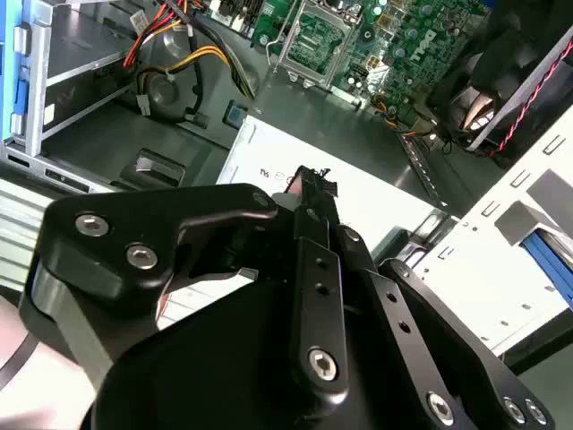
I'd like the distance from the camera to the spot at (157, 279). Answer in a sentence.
The spot at (157, 279) lies at roughly 7.0 centimetres from the camera.

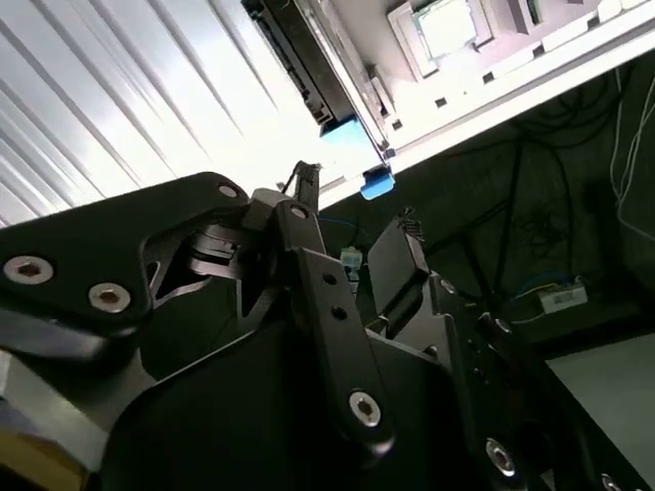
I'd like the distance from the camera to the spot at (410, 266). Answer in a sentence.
The spot at (410, 266) lies at roughly 13.1 centimetres from the camera.

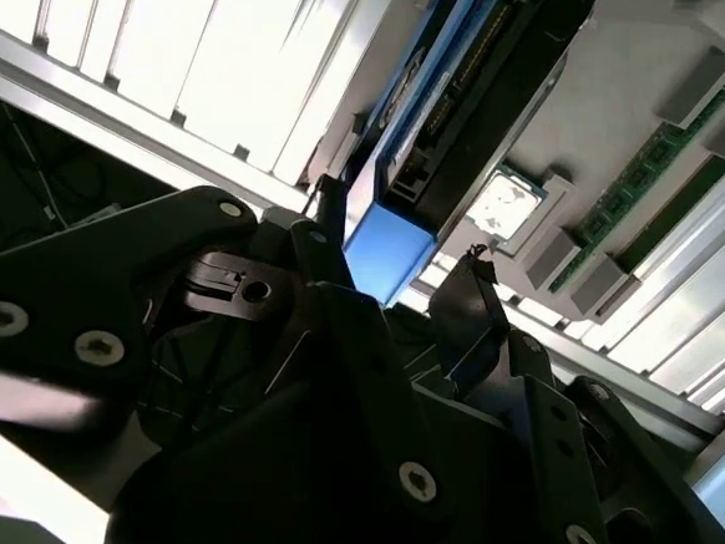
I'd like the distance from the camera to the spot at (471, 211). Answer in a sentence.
The spot at (471, 211) lies at roughly 27.9 centimetres from the camera.

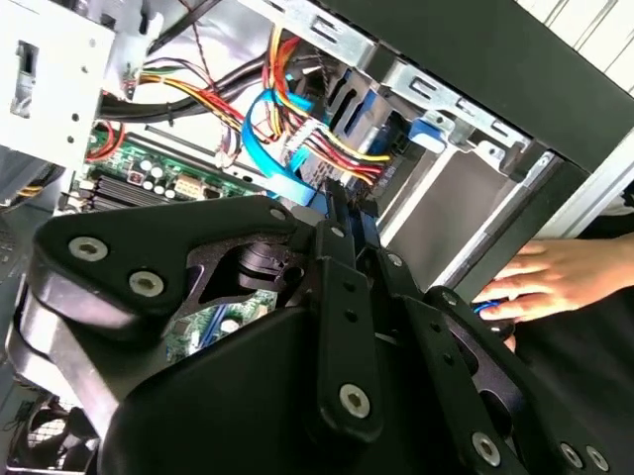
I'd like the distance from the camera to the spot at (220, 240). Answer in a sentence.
The spot at (220, 240) lies at roughly 9.2 centimetres from the camera.

